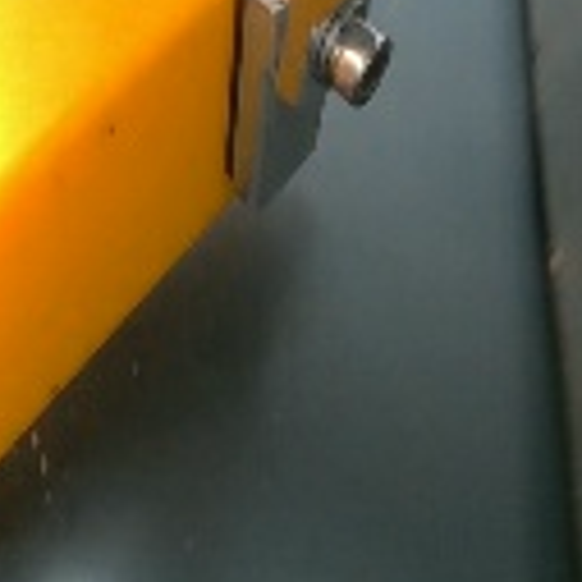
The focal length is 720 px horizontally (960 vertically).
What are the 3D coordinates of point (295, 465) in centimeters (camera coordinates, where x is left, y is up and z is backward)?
(-0.1, -2.8, -15.7)

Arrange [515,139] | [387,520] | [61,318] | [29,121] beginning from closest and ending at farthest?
[29,121] → [61,318] → [387,520] → [515,139]

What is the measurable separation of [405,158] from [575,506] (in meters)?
0.07

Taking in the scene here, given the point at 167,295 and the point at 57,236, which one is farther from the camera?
the point at 167,295

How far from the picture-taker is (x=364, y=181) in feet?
0.62

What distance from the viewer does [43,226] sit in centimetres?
11.4

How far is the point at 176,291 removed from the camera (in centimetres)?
16.9

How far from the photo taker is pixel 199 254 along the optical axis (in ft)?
0.57

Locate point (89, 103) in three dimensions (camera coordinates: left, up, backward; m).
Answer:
(0.032, 0.023, -0.111)

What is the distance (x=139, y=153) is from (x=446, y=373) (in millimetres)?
83

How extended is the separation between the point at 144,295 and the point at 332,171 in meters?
0.06

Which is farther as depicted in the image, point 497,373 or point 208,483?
point 497,373

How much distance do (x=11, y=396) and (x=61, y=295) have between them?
0.02 m

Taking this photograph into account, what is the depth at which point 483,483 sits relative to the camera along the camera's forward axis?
0.536 ft

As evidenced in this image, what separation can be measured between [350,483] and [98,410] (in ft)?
0.18

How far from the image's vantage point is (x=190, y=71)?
0.13 m

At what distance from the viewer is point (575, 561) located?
6.21 inches

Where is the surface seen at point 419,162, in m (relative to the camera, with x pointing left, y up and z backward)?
(-0.033, 0.026, -0.196)

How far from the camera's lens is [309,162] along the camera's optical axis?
7.49 inches

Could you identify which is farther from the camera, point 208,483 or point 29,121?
point 208,483

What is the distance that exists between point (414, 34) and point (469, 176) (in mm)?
40

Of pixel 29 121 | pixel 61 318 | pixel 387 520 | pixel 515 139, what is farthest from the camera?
pixel 515 139

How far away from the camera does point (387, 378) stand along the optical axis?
170 mm
